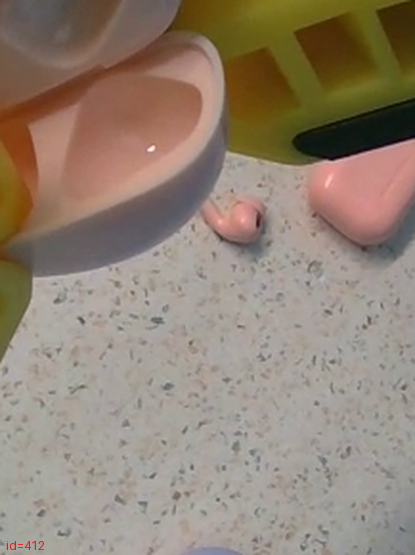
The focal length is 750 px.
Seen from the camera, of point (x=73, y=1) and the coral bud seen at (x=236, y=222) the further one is the coral bud seen at (x=236, y=222).
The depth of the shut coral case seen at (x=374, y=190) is 12.5 inches.
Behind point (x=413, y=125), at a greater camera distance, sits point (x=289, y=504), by 7.8 inches.
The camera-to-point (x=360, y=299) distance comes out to 12.7 inches.
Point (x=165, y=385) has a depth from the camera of 11.6 inches.
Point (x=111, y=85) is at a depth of 3.4 inches.
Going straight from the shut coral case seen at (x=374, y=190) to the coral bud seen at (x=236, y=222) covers 2.4 inches.
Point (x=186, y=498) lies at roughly 11.2 inches from the camera.
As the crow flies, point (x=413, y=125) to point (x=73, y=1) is 1.8 inches.
